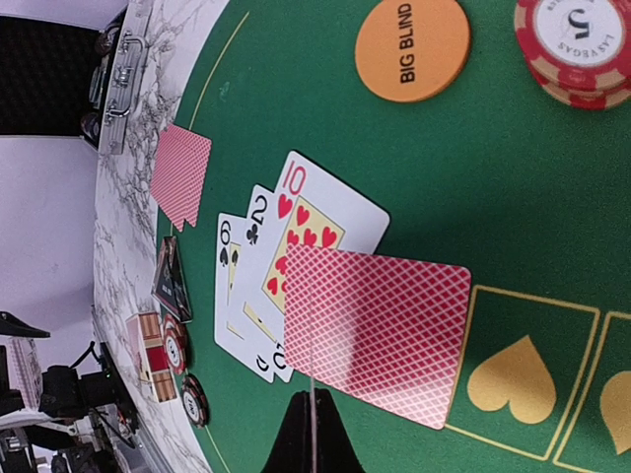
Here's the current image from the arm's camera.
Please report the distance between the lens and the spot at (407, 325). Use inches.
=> About 4.7 inches.
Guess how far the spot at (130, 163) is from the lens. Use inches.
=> 14.3 inches from the camera.
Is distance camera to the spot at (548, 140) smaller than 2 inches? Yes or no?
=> no
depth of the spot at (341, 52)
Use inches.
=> 5.3 inches from the camera.
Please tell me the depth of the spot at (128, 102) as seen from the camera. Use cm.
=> Estimated at 35.7 centimeters.
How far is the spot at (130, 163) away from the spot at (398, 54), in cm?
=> 35.3 centimeters
